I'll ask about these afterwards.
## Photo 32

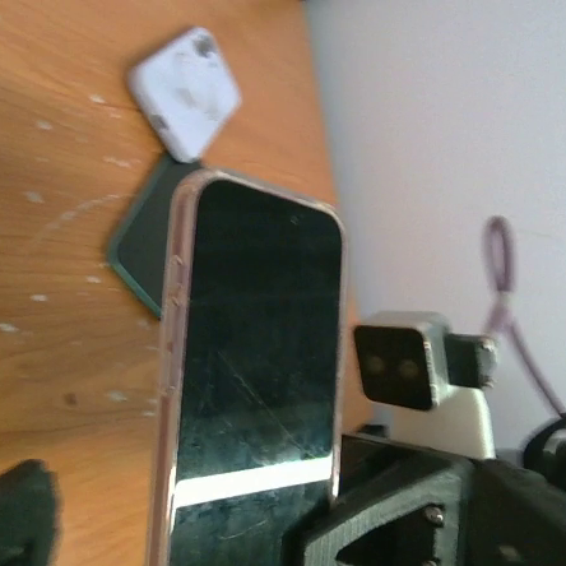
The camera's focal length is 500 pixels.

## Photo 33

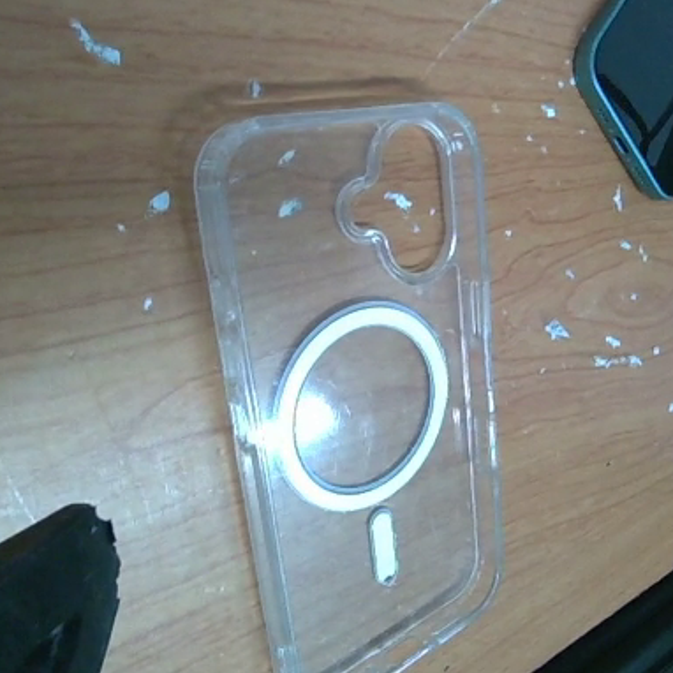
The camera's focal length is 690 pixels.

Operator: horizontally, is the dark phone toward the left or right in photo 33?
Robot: right
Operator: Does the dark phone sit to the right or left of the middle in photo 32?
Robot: left
